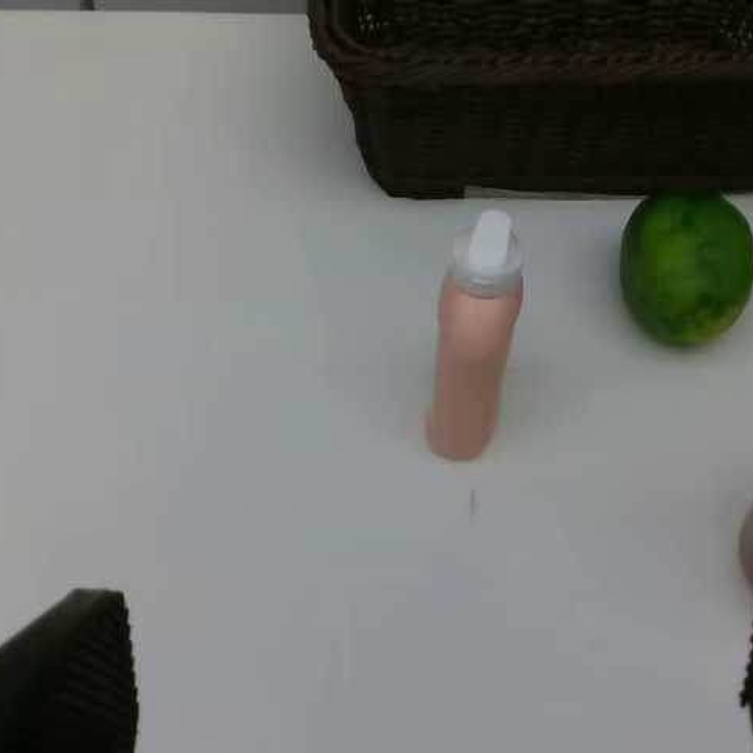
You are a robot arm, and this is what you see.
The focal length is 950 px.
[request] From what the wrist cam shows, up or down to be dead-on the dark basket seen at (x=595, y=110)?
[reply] In image space, the end effector points at the dark basket seen at (x=595, y=110) after moving up.
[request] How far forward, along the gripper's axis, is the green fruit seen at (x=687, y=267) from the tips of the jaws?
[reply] Along the tool axis, the green fruit seen at (x=687, y=267) sits beyond the tool tip by 12.8 inches.
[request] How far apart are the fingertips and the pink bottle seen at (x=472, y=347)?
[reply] The distance from the fingertips to the pink bottle seen at (x=472, y=347) is 9.8 inches.
